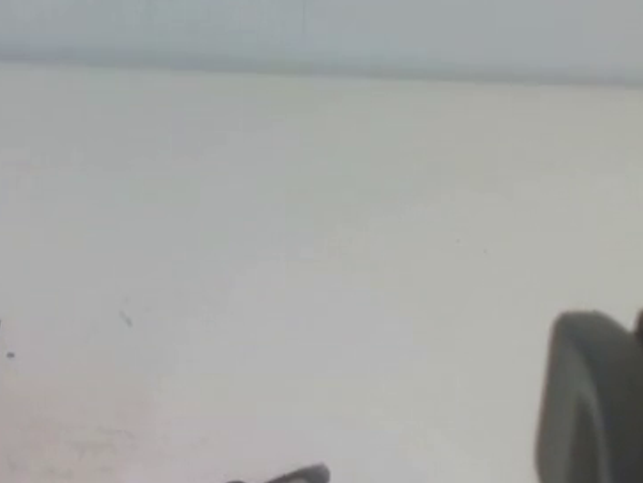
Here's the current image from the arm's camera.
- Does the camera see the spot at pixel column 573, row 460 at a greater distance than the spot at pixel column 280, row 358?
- no
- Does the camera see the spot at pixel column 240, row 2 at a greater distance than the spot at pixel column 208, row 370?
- yes
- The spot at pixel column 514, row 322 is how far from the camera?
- 54.5cm
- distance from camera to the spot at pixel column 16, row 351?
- 51.6cm
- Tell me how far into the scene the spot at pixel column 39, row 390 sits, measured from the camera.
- 49.4cm
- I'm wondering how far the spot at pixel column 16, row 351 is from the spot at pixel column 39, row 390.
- 3.3cm
